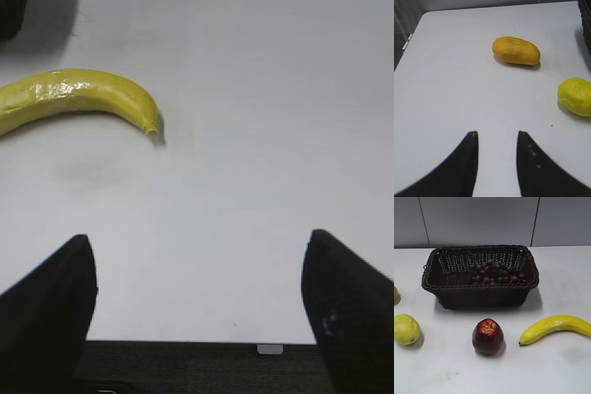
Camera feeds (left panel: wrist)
the banana at x=56, y=100 separation from fingertips = 11.2 inches
